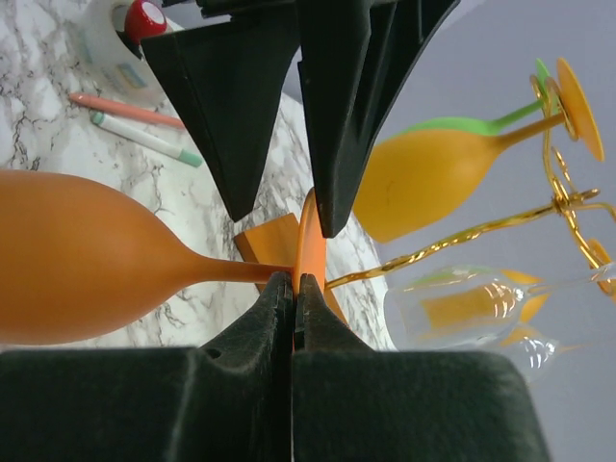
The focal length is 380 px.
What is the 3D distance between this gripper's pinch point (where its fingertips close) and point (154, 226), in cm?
6.6

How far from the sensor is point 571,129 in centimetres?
25.3

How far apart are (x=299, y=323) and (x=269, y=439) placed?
0.029 meters

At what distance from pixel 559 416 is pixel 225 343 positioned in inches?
27.93

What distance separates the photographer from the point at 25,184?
14.6cm

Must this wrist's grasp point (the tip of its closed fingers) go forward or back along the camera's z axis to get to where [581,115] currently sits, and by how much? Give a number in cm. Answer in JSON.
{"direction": "forward", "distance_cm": 8.2}

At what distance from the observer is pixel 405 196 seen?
28.8 centimetres

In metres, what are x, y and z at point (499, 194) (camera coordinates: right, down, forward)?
(0.336, -0.070, 0.671)

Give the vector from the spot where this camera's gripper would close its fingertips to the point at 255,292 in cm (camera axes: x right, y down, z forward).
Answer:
(-5.9, 4.9, 29.5)

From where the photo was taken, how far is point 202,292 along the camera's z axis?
0.381 m

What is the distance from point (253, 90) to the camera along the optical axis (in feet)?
0.515

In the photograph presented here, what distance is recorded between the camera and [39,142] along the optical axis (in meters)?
0.304

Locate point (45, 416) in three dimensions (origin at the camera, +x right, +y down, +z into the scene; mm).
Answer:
(-21, 15, 30)

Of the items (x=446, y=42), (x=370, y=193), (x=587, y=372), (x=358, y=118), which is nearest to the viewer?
(x=358, y=118)

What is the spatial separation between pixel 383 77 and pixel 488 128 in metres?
0.260

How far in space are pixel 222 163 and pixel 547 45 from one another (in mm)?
726

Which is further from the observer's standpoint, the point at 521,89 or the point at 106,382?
the point at 521,89

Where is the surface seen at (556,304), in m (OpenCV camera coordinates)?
(0.399, 0.115, 0.605)

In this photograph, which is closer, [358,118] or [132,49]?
[358,118]

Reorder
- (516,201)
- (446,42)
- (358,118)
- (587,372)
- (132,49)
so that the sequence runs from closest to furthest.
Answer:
(358,118) → (132,49) → (587,372) → (516,201) → (446,42)

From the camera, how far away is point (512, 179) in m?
0.661

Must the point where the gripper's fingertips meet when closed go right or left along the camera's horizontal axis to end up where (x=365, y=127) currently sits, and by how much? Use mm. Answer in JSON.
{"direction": "right", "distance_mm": 26}

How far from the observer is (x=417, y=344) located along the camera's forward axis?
0.311m

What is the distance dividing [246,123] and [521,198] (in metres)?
0.629

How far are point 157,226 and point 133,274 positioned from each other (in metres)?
0.024

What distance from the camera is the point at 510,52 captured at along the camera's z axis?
679 millimetres

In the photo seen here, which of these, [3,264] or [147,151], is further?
[147,151]
